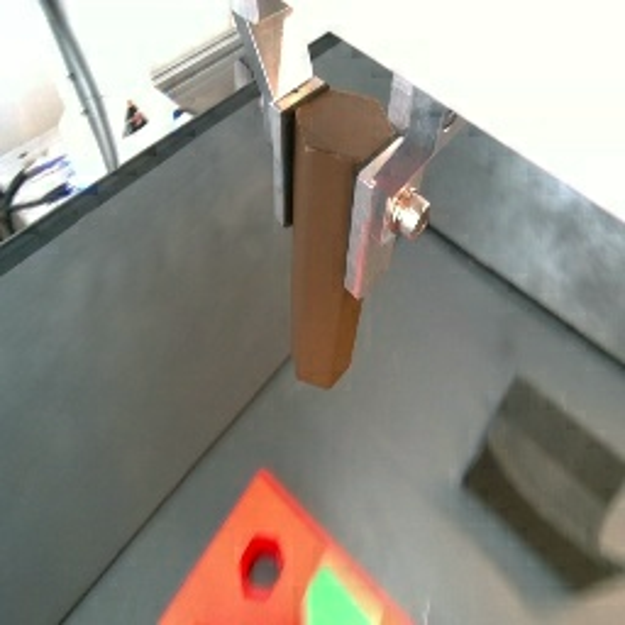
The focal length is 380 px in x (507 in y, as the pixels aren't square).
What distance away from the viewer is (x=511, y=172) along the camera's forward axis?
1.666 ft

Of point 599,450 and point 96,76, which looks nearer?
point 599,450

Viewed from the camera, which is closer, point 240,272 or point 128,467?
point 128,467

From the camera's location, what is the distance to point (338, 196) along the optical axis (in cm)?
12.2

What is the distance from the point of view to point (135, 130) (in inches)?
19.53

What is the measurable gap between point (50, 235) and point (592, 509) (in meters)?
0.541

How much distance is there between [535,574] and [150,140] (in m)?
0.577

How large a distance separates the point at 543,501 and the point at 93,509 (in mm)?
428

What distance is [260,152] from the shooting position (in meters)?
0.430

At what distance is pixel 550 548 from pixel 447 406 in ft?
0.442

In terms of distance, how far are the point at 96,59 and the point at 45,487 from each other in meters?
0.355

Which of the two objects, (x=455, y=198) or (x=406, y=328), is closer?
(x=406, y=328)

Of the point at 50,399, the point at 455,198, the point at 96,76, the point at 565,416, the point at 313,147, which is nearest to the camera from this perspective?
the point at 313,147

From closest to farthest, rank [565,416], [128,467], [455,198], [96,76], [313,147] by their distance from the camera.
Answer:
[313,147] → [128,467] → [565,416] → [96,76] → [455,198]

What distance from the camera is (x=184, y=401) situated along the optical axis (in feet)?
1.266

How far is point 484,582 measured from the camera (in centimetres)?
34.9

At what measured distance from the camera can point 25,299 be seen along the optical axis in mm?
314

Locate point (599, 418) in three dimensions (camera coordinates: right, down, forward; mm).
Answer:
(331, 87, 426)

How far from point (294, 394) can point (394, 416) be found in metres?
0.114

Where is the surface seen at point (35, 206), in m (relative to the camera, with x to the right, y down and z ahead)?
(-0.380, -0.115, 0.533)

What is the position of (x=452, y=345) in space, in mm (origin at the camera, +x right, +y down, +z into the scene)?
(183, 28, 472)

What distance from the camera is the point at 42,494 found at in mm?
320

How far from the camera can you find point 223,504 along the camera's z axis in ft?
1.253
